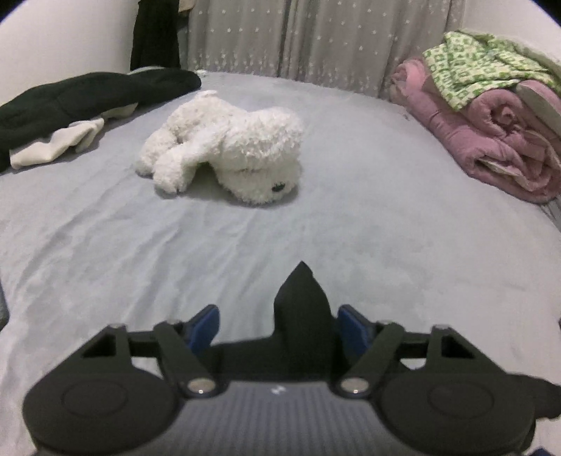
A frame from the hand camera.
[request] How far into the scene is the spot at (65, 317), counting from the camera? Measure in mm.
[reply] 189
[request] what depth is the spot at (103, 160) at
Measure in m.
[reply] 0.397
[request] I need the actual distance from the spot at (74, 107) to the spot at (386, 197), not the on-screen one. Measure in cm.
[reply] 70.2
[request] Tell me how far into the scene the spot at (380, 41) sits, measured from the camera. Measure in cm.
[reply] 145.4
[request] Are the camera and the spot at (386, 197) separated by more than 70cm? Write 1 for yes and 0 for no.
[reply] 0
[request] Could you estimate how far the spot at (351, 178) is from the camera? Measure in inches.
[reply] 17.1
